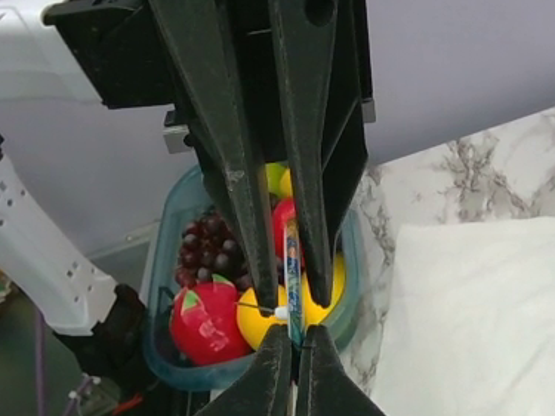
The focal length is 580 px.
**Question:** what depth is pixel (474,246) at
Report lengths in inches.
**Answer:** 24.9

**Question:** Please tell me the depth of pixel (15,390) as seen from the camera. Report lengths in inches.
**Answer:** 31.0

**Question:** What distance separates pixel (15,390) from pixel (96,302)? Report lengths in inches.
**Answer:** 11.8

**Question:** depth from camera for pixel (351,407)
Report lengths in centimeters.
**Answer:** 8.7

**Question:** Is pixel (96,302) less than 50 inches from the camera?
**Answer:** Yes

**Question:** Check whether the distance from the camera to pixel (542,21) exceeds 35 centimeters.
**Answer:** Yes

